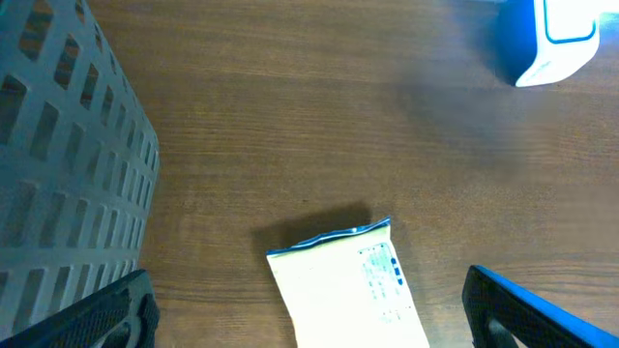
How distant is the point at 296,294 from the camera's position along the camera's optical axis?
12.33 inches

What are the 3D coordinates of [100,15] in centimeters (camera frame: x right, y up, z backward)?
(-27.4, 20.7, -40.3)

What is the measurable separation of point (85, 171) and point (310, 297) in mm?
221

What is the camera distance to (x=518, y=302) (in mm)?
73

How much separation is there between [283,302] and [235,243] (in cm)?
8.2

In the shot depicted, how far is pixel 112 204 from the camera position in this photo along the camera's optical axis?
0.241 metres

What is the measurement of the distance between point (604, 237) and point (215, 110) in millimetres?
507

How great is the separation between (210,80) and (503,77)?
39.8cm

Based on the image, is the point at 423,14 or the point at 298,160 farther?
the point at 423,14

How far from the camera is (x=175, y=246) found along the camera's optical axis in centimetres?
33.8

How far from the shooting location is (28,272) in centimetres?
15.1

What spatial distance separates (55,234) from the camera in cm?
17.0

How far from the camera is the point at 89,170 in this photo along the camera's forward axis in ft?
0.657

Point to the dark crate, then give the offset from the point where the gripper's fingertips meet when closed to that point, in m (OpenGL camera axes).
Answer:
[67, 165], offset (-0.136, 0.039, -0.079)

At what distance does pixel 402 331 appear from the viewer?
0.306m

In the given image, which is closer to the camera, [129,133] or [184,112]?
[129,133]

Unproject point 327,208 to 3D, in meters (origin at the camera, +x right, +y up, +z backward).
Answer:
(0.018, -0.039, -0.365)
